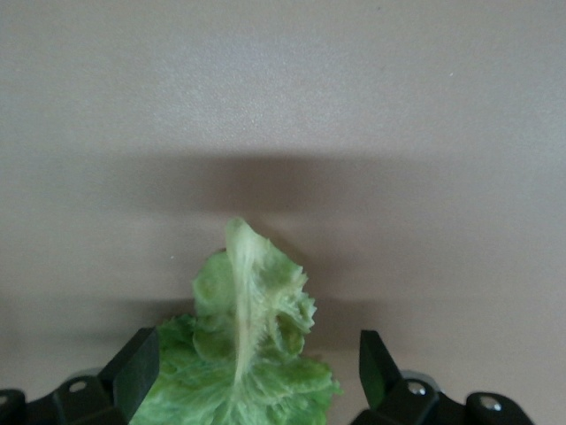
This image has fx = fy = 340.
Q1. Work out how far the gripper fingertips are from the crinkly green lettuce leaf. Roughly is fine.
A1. 3 cm

